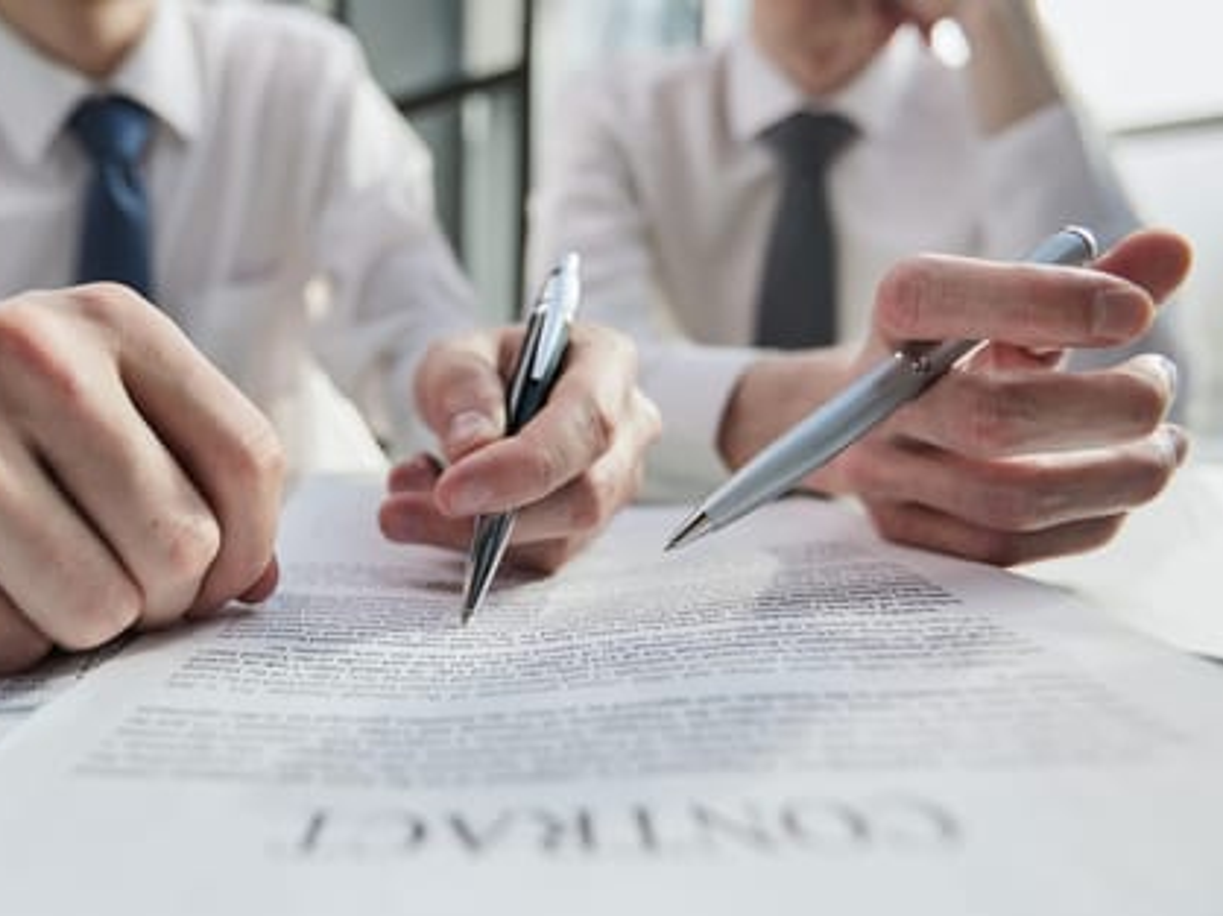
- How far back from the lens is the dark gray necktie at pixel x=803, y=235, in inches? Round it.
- The depth is 30 inches.
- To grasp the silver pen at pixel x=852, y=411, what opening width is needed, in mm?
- Approximately 13 millimetres.
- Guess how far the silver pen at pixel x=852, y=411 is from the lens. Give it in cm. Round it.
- I'd say 36 centimetres.
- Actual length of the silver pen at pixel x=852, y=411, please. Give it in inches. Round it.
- About 6 inches.
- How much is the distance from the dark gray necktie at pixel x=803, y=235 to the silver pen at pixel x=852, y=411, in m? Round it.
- Estimated: 0.44 metres.
